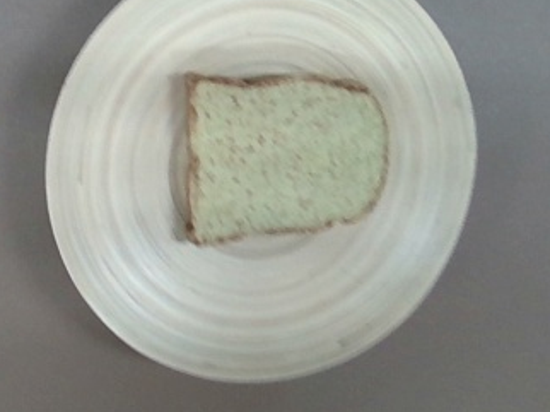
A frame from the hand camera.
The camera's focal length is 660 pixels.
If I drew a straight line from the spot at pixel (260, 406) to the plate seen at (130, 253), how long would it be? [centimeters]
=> 18.0 cm
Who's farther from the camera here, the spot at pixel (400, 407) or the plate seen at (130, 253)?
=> the spot at pixel (400, 407)
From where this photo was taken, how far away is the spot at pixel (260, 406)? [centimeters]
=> 54.0 cm
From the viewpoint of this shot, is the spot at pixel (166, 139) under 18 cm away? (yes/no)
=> no
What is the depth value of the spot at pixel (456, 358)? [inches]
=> 23.2 in
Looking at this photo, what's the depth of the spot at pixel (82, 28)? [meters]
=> 0.429 m
